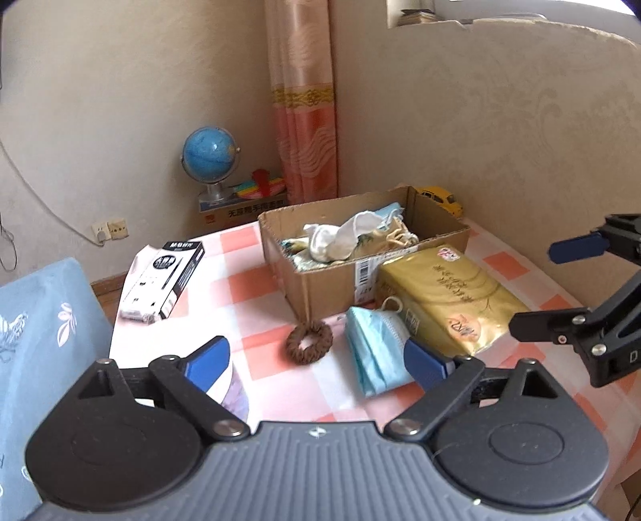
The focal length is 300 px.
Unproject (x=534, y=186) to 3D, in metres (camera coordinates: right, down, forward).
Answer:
(0.315, -0.121, 0.337)

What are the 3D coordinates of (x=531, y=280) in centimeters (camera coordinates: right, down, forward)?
(29.4, 1.5, 33.4)

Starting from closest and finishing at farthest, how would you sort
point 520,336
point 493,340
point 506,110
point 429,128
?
point 520,336, point 493,340, point 506,110, point 429,128

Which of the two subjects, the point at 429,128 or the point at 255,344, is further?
the point at 429,128

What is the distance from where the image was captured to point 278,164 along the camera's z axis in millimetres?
1241

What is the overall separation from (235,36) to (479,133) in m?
1.02

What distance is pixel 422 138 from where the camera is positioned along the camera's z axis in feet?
1.77

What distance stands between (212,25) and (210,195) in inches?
28.00

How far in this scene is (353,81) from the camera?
0.69m

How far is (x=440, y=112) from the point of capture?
0.47 metres

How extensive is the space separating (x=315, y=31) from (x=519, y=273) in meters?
0.80

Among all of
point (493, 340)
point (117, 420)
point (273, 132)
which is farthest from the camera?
point (273, 132)

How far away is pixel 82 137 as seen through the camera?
0.82 m

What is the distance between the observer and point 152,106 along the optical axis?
90.0cm

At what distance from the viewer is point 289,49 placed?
0.66 metres

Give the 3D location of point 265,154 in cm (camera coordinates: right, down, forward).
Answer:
(-22.2, -49.2, 120.0)

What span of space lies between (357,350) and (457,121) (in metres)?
0.43

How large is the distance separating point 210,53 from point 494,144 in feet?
3.49

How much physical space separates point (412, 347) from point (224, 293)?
0.28 m

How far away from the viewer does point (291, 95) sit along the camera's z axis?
0.75m

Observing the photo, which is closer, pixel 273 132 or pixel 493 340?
pixel 493 340

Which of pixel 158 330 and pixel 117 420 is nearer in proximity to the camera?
pixel 117 420

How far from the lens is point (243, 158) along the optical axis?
117.0 centimetres
